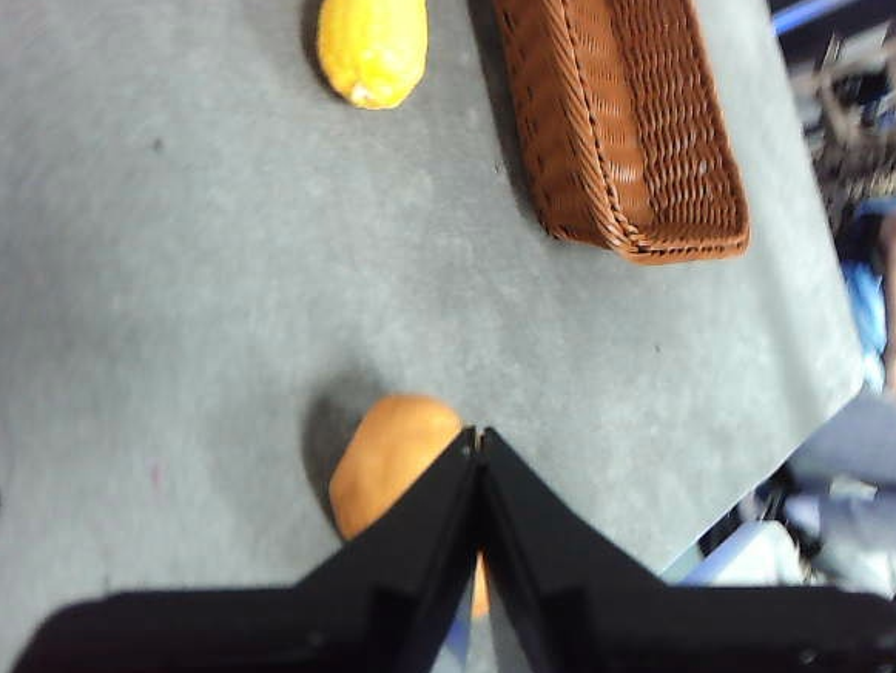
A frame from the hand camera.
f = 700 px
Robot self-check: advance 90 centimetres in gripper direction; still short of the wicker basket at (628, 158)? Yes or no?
No.
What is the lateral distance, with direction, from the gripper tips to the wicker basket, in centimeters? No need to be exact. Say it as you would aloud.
Right by ten centimetres.
